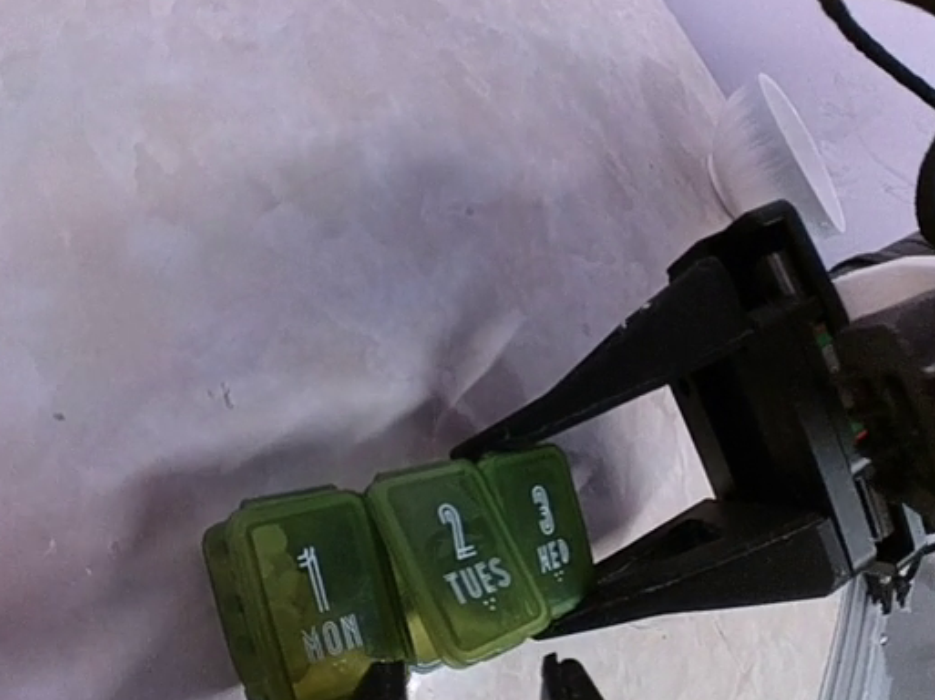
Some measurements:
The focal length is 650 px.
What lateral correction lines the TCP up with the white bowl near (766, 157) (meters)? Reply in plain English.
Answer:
The sideways correction needed to align the end effector with the white bowl near (766, 157) is 0.179 m right.
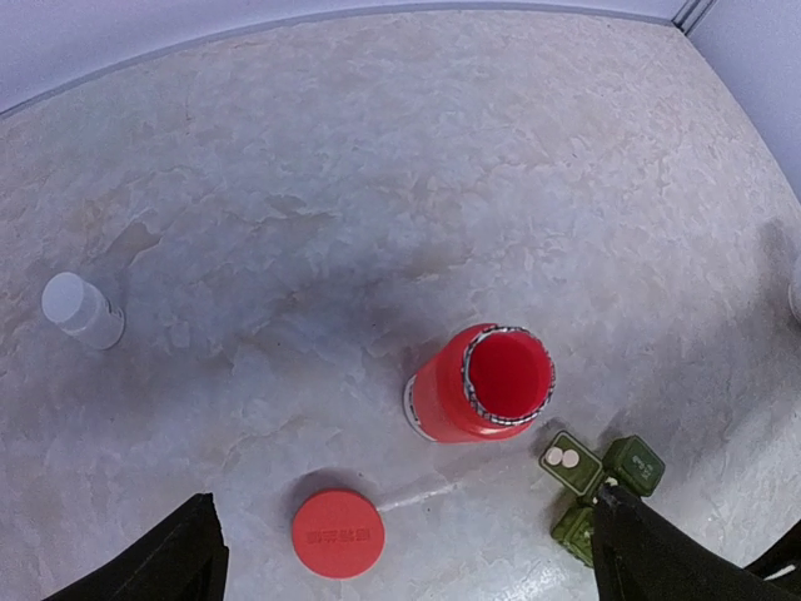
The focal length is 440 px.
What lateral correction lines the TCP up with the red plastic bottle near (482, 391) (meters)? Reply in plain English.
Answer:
The sideways correction needed to align the end effector with the red plastic bottle near (482, 391) is 0.031 m right.
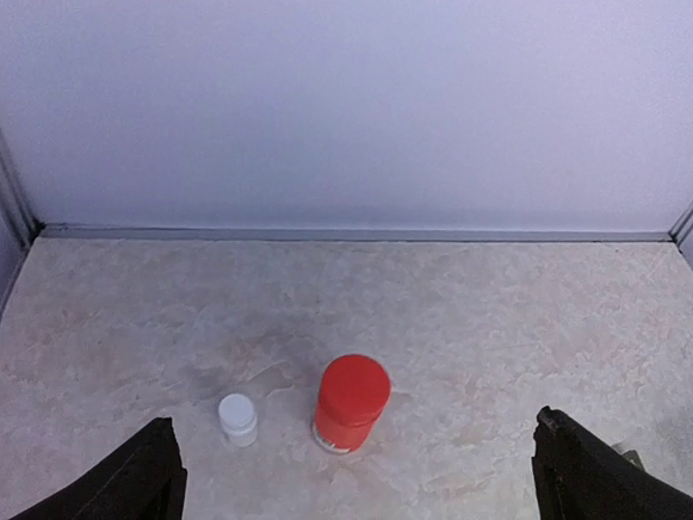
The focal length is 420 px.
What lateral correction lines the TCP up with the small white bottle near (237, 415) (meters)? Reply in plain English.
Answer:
The sideways correction needed to align the end effector with the small white bottle near (237, 415) is 0.092 m left.
